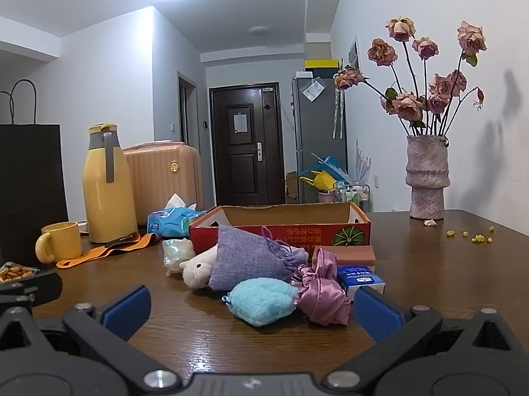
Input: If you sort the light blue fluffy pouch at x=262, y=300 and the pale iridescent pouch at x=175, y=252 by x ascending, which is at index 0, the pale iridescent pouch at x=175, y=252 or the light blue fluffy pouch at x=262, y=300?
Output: The pale iridescent pouch
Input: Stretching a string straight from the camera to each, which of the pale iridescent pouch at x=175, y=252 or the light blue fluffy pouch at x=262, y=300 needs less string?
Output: The light blue fluffy pouch
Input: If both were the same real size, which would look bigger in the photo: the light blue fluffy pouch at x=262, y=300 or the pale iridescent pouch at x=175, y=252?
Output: The light blue fluffy pouch
